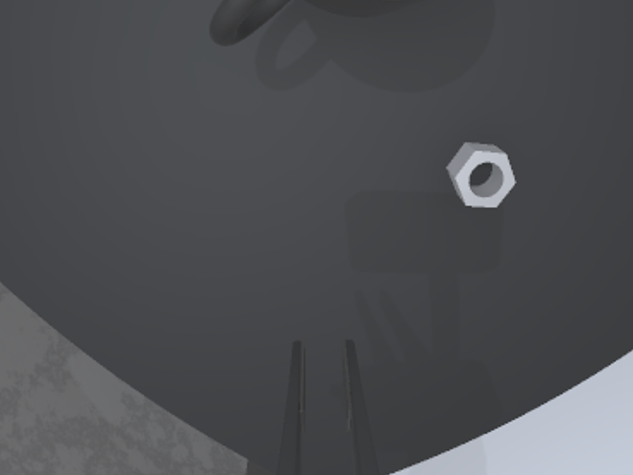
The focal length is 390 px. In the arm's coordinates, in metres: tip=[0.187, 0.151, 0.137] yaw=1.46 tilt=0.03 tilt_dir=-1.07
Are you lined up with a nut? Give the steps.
Nut: pixel (494, 182)
Where the gripper would land: (323, 189)
Offset right in the image ≈ 0.099 m
Offset up in the image ≈ 0.010 m
Image right, in the arm's axes = (cos(yaw), sin(yaw)) = (cos(1.46), sin(1.46)) = (0.111, 0.994)
Image up, in the arm's axes = (-sin(yaw), cos(yaw)) = (-0.994, 0.111)
Move = offset right × image right + offset up × image up = 0.099 × (0.111, 0.994) + 0.010 × (-0.994, 0.111) = (0.001, 0.100) m
Goal = tip + move = (0.187, 0.151) + (0.001, 0.100) = (0.188, 0.251) m
Length of the move = √(0.001² + 0.100²) = 0.100 m
Lined up (within 0.02 m)? 0.100 ≥ 0.02, so no
